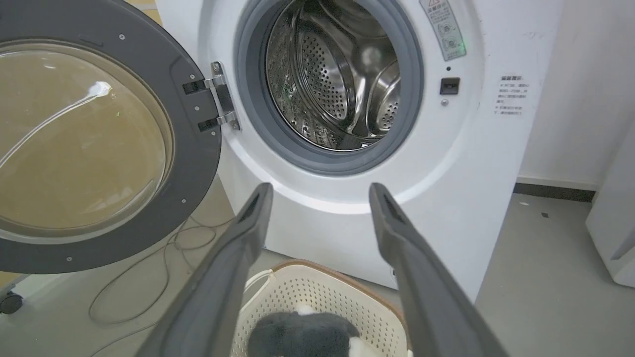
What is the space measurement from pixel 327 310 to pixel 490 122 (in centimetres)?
45.3

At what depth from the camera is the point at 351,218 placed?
49.8 cm

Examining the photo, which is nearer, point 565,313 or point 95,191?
point 95,191

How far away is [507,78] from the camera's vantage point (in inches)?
10.76

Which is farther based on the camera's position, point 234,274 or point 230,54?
point 230,54

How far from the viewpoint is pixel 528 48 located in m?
0.25

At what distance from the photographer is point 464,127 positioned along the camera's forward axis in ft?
1.09

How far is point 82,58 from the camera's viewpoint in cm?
33.3

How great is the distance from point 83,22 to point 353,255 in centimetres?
62.2

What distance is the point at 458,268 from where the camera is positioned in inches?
17.65

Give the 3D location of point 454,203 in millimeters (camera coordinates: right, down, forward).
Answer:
(218, 43, 383)

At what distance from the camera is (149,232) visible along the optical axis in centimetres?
47.6

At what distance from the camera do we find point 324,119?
0.83 m

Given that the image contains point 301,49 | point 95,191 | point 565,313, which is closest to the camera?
point 95,191

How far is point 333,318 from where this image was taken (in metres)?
0.43

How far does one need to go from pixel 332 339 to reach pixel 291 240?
27.5 centimetres

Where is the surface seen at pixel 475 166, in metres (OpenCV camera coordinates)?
(0.224, -0.014, 0.340)

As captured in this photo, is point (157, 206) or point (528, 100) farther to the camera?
point (157, 206)

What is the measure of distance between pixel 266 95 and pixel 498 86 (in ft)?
1.33

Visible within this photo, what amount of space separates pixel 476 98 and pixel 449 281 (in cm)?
31.5

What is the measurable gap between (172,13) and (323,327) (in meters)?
0.62

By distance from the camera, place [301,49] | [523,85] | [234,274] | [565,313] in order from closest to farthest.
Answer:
[234,274] → [523,85] → [565,313] → [301,49]

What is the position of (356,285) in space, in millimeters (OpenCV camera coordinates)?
(75, 207, 455)
